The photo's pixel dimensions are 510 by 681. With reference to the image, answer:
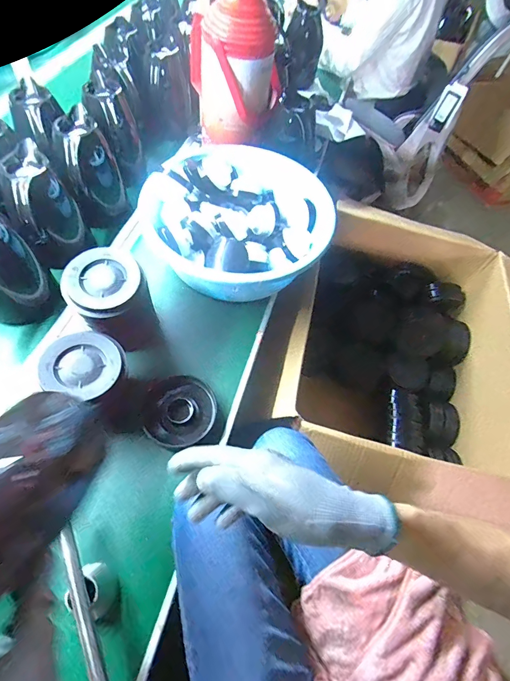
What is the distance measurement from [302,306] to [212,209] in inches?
10.52

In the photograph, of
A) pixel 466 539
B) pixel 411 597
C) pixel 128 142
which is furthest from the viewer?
pixel 128 142

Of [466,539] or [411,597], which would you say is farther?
[411,597]

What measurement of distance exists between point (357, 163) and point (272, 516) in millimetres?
1346

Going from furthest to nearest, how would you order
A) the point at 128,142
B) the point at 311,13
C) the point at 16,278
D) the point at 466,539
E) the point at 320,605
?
1. the point at 311,13
2. the point at 128,142
3. the point at 16,278
4. the point at 320,605
5. the point at 466,539

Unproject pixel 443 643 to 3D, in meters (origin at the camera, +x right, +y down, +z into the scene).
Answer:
(0.210, 0.338, 0.421)

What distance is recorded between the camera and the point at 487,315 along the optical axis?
3.091ft

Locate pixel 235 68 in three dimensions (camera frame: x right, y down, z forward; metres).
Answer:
(-0.040, -0.546, 0.704)

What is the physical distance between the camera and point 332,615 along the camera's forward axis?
0.446 metres

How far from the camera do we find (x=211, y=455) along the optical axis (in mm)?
332

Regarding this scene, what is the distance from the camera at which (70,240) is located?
0.700 metres

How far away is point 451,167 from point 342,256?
1.619 meters

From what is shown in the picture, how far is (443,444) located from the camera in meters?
0.934

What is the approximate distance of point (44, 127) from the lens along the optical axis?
2.244 ft

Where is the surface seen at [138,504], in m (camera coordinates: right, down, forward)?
(-0.177, 0.247, 0.551)

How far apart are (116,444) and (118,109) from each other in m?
0.669

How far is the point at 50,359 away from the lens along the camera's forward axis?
505mm

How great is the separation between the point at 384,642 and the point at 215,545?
20.9 centimetres

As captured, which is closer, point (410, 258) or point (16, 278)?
point (16, 278)

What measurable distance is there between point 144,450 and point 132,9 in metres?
1.179

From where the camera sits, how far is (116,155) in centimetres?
75.2

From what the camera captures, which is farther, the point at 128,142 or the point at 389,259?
the point at 389,259

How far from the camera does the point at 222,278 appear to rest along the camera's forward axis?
652 millimetres
